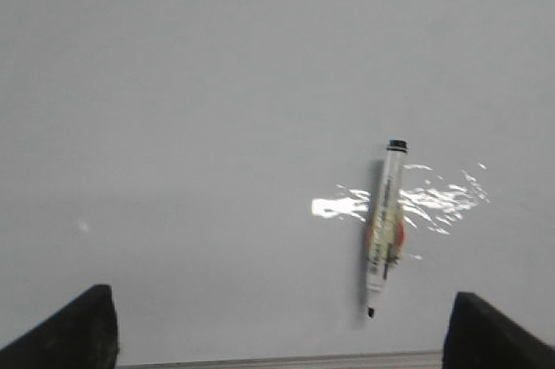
Lining my fingers up with the marker takes a sideways move of 3.1 in right.
The fingertips would draw level with the marker after a forward move of 9.2 in.
